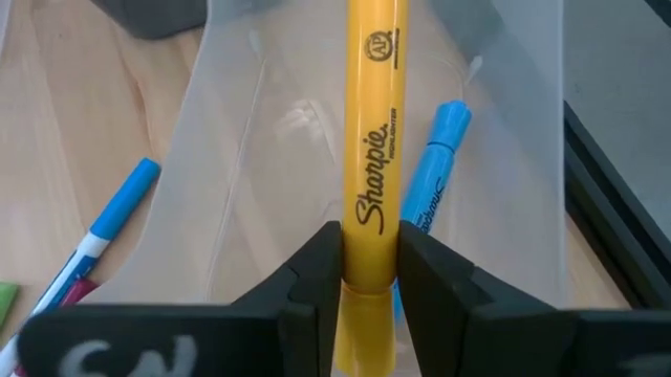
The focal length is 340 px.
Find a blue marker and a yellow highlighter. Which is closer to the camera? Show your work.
Blue marker: at (451, 120), depth ≈ 17.6 cm
Yellow highlighter: at (375, 16), depth ≈ 9.2 cm
Compare the depths: 9.2 < 17.6
Answer: yellow highlighter
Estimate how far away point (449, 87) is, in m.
0.200
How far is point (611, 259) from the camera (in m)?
0.168
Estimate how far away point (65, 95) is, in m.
0.210
